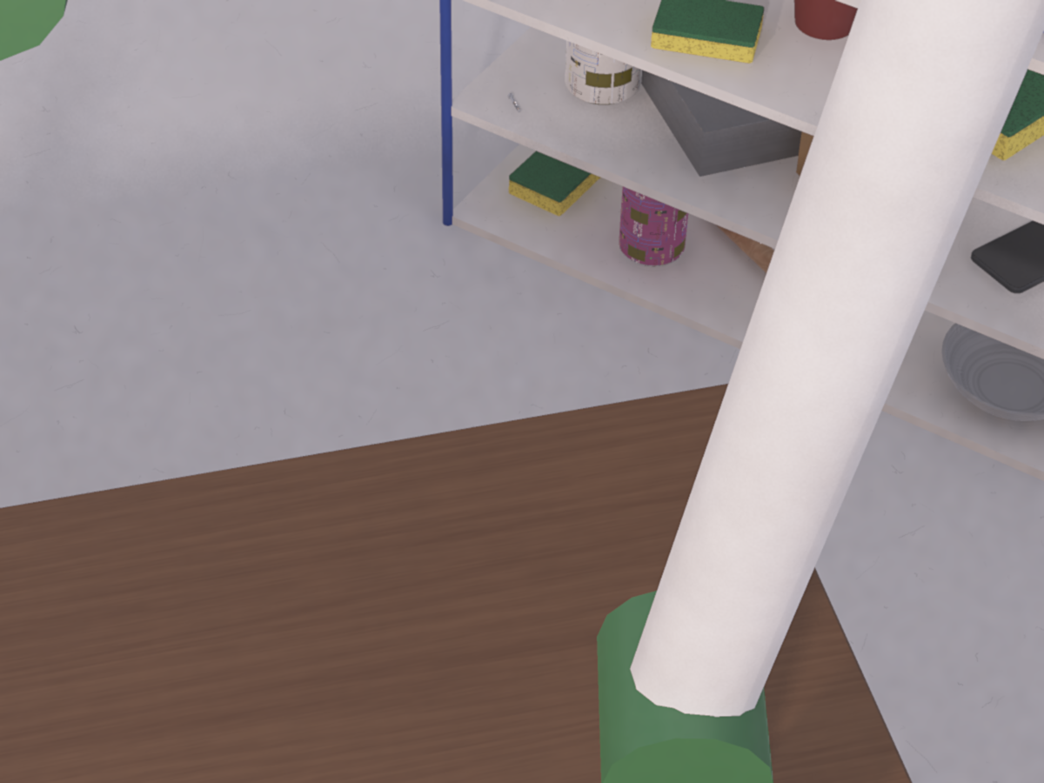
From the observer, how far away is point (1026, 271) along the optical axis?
2.023m

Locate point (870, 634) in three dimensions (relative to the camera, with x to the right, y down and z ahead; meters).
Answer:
(0.327, 0.228, 1.925)

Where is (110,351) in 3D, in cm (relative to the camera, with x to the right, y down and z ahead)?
(-43.7, -4.3, 217.2)

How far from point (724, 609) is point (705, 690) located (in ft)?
0.140

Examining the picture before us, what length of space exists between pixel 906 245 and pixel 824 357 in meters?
0.045

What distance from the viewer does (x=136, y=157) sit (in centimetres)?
239.6

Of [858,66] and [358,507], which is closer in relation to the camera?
[858,66]

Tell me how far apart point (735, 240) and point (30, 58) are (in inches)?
35.98

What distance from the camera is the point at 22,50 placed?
587mm

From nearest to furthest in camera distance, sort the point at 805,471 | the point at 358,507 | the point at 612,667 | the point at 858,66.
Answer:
the point at 858,66 < the point at 805,471 < the point at 612,667 < the point at 358,507

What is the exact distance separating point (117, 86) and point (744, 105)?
2.886 feet

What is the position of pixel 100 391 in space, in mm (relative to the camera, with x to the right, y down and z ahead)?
(-438, 0, 2129)

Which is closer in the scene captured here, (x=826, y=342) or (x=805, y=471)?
(x=826, y=342)

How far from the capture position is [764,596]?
64.3cm

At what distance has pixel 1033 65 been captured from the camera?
1.768m

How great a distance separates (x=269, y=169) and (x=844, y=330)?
188.0cm

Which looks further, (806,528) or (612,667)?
(612,667)

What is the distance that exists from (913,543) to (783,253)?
1.484m

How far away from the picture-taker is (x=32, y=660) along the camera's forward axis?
0.934 metres

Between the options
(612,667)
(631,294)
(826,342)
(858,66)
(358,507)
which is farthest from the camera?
(631,294)

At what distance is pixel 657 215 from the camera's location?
7.229ft

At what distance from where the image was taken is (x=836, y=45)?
80.03 inches

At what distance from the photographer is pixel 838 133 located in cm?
52.8
